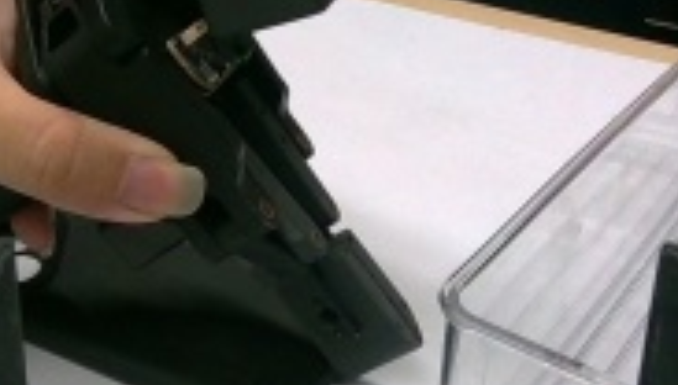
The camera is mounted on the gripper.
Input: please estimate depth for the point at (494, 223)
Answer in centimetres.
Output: 32.4
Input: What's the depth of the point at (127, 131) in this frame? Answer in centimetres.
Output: 18.2
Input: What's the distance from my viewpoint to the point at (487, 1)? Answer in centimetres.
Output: 215.2
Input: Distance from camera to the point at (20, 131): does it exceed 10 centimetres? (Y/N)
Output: Y
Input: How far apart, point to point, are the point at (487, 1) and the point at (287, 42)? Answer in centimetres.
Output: 175.4
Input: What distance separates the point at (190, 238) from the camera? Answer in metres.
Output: 0.201
